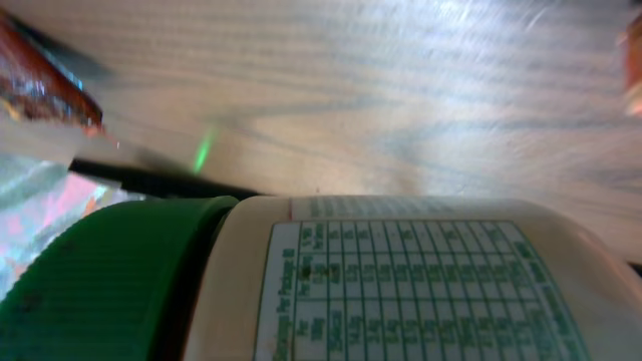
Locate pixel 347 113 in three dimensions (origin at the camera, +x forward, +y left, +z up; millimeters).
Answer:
(149, -13, 30)

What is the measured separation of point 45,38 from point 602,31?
0.717 feet

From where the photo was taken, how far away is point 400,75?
116 millimetres

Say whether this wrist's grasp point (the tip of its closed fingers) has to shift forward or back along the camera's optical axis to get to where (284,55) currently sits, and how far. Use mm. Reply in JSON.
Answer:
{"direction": "forward", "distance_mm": 27}

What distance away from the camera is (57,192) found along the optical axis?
784mm

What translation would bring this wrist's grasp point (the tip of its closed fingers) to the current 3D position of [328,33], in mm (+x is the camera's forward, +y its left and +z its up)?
(11, -4, 82)

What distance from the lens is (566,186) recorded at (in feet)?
0.521

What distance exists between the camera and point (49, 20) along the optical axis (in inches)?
5.51

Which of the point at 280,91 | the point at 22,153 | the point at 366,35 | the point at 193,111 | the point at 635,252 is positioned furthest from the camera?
the point at 22,153

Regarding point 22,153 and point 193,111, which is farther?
point 22,153

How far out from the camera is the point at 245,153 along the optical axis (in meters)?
0.240

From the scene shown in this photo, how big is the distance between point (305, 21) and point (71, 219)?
3.201 ft

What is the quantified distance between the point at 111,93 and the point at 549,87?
22.4cm

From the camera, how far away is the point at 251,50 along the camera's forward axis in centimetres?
12.4

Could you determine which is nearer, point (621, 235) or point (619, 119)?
point (619, 119)

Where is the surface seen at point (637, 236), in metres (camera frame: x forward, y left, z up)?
(0.196, -0.194, -0.035)

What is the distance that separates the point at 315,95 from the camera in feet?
0.468

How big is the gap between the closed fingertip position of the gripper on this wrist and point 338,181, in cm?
15.3

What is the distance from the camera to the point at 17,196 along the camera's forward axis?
2.325 feet

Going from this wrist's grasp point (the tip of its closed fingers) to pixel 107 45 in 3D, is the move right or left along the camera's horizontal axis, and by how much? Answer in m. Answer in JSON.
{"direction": "left", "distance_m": 0.096}

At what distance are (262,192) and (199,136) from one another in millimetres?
122

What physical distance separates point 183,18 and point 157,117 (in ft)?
0.389

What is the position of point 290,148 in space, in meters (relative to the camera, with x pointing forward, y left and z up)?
(0.209, 0.018, 0.019)

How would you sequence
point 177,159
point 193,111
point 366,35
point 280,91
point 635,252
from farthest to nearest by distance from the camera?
point 177,159 > point 635,252 > point 193,111 > point 280,91 > point 366,35

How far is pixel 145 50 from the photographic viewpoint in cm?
14.3

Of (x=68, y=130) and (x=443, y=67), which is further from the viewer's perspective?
(x=68, y=130)

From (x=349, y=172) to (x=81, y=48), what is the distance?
0.162 metres
